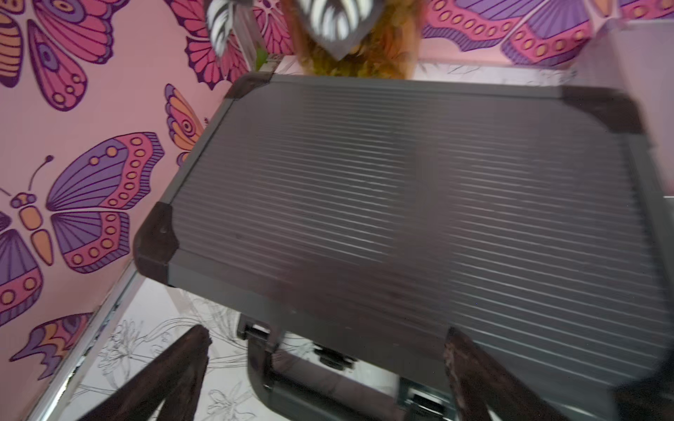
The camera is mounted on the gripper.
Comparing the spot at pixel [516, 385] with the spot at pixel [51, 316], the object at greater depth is the spot at pixel [51, 316].
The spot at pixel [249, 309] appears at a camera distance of 149 mm.
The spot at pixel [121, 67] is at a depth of 287 mm.
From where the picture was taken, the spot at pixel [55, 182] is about 255 mm away.
